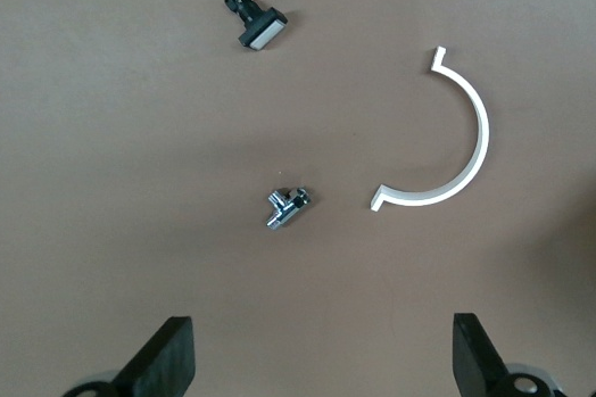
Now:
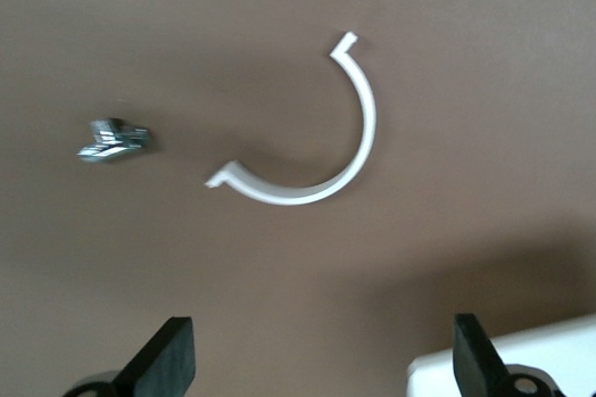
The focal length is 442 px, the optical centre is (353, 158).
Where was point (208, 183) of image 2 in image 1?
[372, 207]
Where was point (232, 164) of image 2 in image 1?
[383, 186]
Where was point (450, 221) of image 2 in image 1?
[577, 162]
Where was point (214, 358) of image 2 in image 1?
[422, 358]
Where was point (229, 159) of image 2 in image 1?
[378, 185]
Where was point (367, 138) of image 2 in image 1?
[483, 122]
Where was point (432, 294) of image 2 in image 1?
[587, 231]
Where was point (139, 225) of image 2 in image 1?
[325, 267]
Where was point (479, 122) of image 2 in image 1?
[568, 72]
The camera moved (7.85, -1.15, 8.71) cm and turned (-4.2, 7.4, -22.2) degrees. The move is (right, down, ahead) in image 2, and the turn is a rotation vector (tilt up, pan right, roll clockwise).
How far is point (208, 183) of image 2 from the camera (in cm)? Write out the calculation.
Same point in image 1: (372, 207)
Lens distortion: small
Without the rotation = (372, 207) rotated by (4.2, -7.4, 22.2) degrees = (303, 168)
Disparity in x = 303 - 208 = 95 px
Pixels from centre = 303 - 353 = -50 px
Depth = (focal length × move right - pixels from centre × move ahead) / disparity = (442 × 7.85 - (-50) × 8.71) / 95 = (3469.7 - (-435.5)) / 95 = 3905.2 / 95 = 41.1 cm
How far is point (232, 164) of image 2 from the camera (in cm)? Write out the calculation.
Same point in image 1: (383, 186)
Lens distortion: small
Without the rotation = (383, 186) rotated by (4.2, -7.4, 22.2) degrees = (321, 153)
Disparity in x = 321 - 232 = 89 px
Pixels from centre = 321 - 353 = -32 px
Depth = (focal length × move right - pixels from centre × move ahead) / disparity = (442 × 7.85 - (-32) × 8.71) / 89 = (3469.7 - (-278.72)) / 89 = 3748.42 / 89 = 42.1 cm
